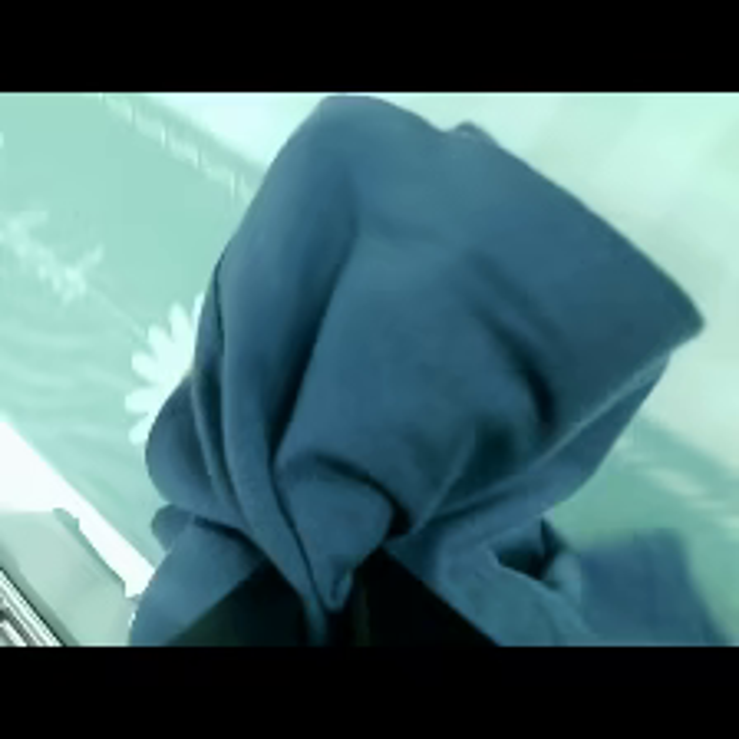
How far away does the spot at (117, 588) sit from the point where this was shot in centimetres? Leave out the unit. 48.7
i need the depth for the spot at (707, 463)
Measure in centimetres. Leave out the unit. 34.7
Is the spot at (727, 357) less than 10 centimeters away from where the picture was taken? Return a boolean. false
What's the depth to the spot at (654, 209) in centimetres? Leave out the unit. 36.3
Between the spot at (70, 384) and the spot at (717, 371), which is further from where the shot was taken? spot at (70, 384)
